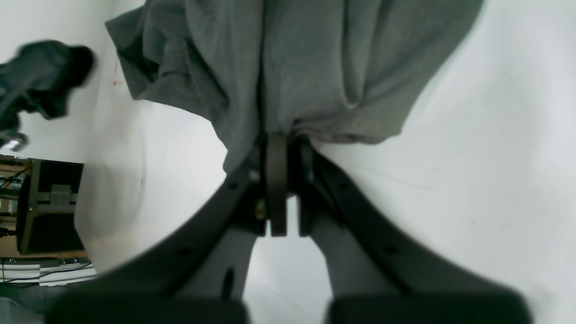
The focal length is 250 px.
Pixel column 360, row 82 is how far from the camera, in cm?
12.2 cm.
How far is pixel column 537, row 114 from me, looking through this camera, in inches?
3.9 in.
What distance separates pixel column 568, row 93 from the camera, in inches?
3.8 in.
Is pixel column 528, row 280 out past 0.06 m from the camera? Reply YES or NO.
YES.
